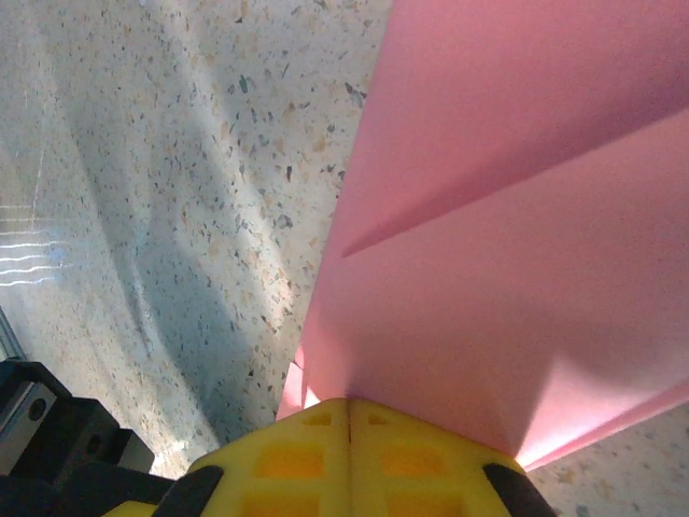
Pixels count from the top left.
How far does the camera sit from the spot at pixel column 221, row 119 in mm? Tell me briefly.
The camera is 119 mm from the spot at pixel column 221, row 119.
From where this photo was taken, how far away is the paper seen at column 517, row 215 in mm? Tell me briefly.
About 62 mm.
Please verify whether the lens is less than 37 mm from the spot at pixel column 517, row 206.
No.
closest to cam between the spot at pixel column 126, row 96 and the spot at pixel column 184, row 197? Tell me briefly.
It's the spot at pixel column 184, row 197.
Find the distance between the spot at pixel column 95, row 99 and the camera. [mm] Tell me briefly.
188 mm from the camera.
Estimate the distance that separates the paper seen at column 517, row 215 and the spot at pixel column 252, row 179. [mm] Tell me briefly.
About 73 mm.
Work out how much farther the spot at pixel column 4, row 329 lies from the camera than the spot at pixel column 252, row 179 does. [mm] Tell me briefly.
Approximately 355 mm.
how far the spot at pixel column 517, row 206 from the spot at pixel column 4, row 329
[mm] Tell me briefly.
I'd say 581 mm.
